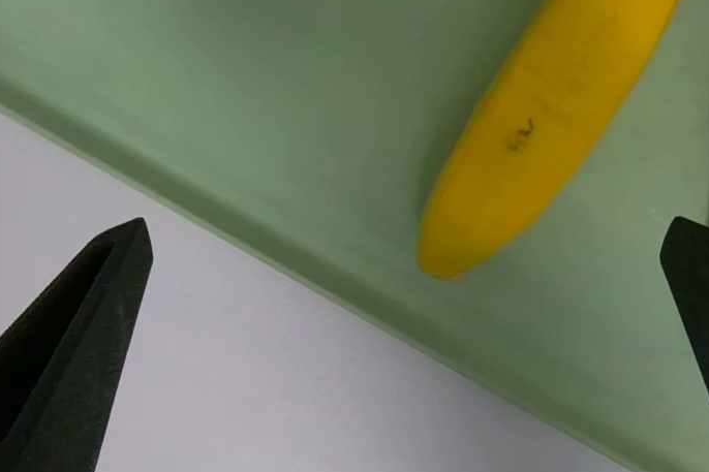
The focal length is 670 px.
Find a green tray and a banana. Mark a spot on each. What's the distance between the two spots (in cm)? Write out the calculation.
Green tray: at (246, 40), depth ≈ 21.9 cm
Banana: at (568, 76), depth ≈ 17.4 cm
Difference across the image ≈ 9.4 cm
Depth difference = 21.9 − 17.4 = 4.5 cm
Total distance = √(difference across the image² + depth difference²) = √(9.4² + 4.5²) = 10.4 cm
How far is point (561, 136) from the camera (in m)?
0.179
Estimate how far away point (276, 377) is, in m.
0.256
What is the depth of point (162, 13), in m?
0.220
